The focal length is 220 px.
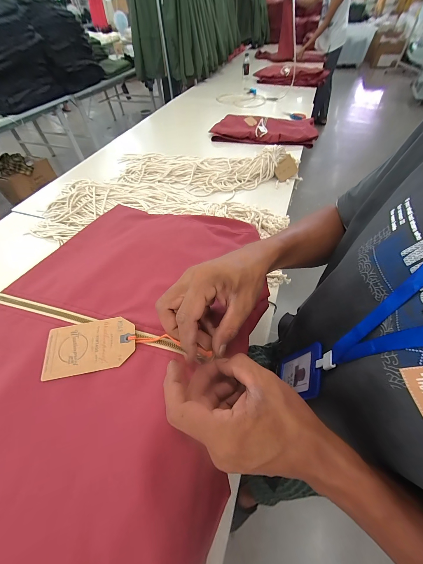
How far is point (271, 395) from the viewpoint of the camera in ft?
0.59

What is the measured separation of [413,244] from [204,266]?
174mm

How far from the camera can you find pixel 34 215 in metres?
0.96

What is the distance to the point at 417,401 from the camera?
15.4cm

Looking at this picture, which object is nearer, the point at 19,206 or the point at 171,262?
the point at 171,262

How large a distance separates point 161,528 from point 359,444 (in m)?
0.20

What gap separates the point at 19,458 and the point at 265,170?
117.5 cm

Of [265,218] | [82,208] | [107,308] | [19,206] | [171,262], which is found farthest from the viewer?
[19,206]

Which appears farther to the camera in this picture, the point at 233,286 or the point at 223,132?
the point at 223,132

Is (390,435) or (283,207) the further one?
(283,207)

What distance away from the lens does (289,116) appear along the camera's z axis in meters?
1.52

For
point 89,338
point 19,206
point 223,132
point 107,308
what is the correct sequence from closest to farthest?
1. point 89,338
2. point 107,308
3. point 19,206
4. point 223,132

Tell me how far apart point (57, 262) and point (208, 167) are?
3.083 ft

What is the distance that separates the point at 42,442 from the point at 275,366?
1.089 feet

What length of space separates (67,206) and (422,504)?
114.4 centimetres

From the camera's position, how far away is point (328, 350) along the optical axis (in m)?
0.26

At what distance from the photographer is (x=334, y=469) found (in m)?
0.16

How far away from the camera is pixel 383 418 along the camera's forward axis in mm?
184

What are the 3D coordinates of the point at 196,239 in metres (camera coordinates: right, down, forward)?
(-0.026, -0.074, 0.387)

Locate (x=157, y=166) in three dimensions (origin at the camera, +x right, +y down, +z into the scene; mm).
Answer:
(-275, -590, 1130)

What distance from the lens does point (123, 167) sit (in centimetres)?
122.6

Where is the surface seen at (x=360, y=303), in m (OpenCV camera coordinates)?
(0.148, 0.021, 0.221)

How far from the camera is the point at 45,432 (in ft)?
0.70
